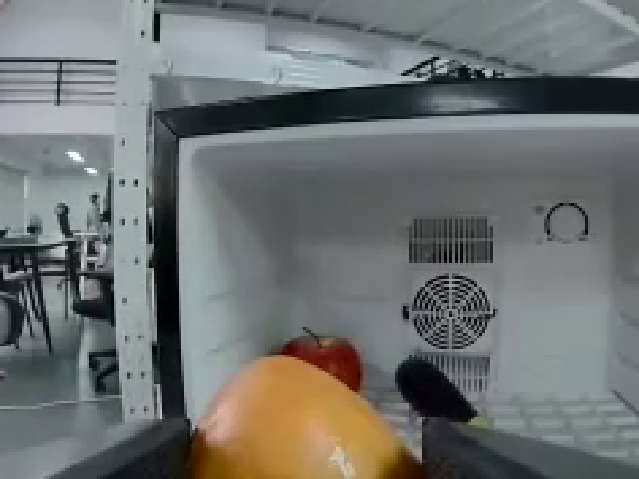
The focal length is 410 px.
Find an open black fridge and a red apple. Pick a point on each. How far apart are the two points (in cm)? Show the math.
Open black fridge: pixel (247, 204), depth ≈ 35.0 cm
Red apple: pixel (323, 355), depth ≈ 34.1 cm
Gap in the image plane ≈ 14.6 cm
Depth gap = 35.0 − 34.1 = 0.9 cm
Distance = √(gap in the image plane² + depth gap²) = √(14.6² + 0.9²) = 14.6 cm
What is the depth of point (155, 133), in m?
0.275
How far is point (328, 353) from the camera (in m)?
0.346
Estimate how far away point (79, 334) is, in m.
3.064
